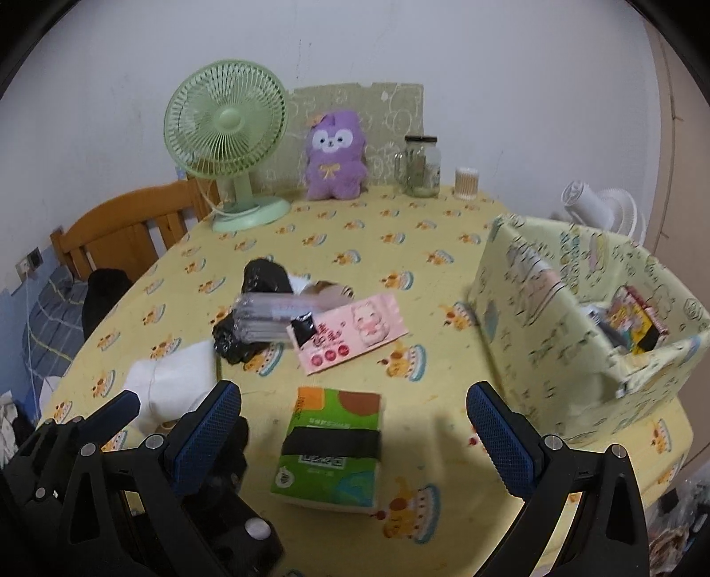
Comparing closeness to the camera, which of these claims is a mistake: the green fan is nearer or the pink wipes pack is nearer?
the green fan is nearer
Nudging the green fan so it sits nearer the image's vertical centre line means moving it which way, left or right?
right
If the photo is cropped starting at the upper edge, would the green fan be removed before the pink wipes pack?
yes
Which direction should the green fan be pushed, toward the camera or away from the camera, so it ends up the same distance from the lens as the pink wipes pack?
toward the camera
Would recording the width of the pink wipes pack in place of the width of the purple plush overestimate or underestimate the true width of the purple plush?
underestimate
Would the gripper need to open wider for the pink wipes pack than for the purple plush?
no
